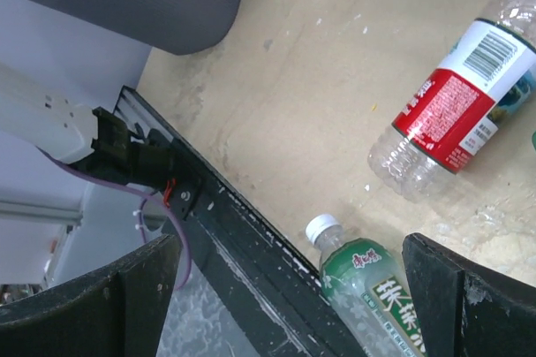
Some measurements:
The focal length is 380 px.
the big green bottle distance from viewpoint ... 11 inches
the big green bottle left/right of gripper ... right
